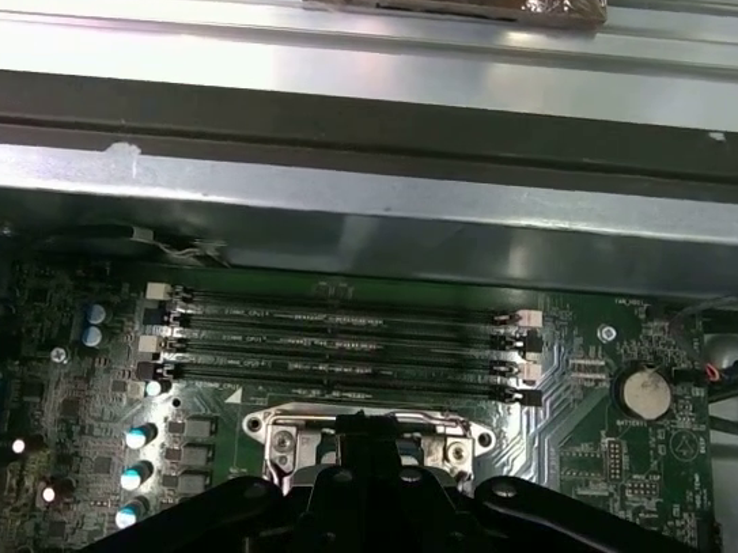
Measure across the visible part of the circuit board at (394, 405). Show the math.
Physical size ≈ 29.8 cm
Edge pixels: (2, 407), (707, 404)
Size in the image = √((707 − 2)² + (407 − 404)²) = 705 px
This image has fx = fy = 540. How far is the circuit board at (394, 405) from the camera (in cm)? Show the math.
Depth = focal length × physical size / size in the image = 540 × 29.8 / 705 = 22.8 cm
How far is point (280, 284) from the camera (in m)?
0.232
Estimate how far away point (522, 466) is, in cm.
22.1
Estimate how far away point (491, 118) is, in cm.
8.6
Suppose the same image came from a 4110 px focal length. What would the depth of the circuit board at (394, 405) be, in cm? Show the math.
Depth = focal length × physical size / size in the image = 4110 × 29.8 / 705 = 173.7 cm
